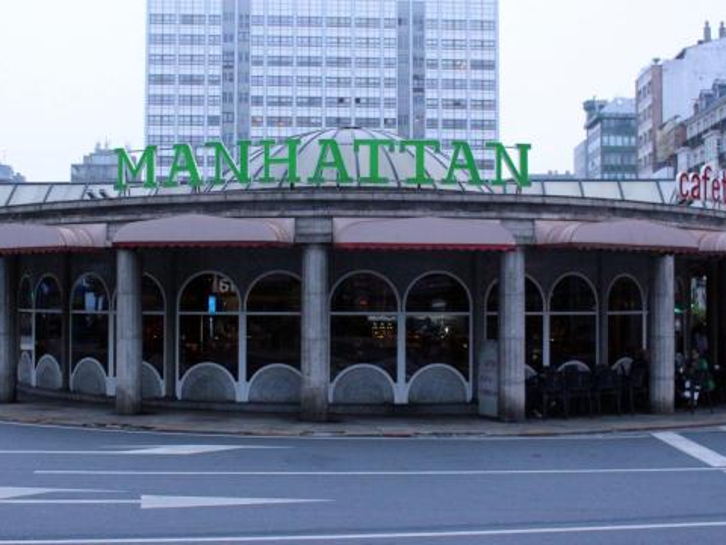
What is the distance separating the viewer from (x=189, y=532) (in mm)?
10598

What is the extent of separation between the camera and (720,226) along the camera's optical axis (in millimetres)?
24676

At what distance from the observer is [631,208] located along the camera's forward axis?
2242cm

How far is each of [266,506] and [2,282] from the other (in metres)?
13.7

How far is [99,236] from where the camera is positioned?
2137cm

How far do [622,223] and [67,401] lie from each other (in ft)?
45.9

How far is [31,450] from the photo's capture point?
16421 mm

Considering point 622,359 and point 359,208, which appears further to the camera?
point 622,359

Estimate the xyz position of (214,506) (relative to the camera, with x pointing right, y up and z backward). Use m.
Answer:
(-1.88, -2.94, -12.00)

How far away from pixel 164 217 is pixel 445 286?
21.6 feet

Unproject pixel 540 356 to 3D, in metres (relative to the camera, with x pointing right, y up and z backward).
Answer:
(4.23, -2.00, -22.90)

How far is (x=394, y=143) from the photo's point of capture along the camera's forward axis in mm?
21122

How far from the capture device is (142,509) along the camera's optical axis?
1171cm

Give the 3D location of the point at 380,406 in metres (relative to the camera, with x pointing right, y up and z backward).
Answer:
(0.39, -3.02, -21.57)

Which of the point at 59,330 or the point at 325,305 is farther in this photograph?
the point at 59,330

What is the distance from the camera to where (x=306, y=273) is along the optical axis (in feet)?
66.3

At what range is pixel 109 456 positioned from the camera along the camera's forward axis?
15.8 meters

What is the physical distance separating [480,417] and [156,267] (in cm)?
830

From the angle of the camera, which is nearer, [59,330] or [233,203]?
[233,203]

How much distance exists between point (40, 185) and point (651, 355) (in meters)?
18.2

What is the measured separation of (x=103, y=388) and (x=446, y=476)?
1188cm
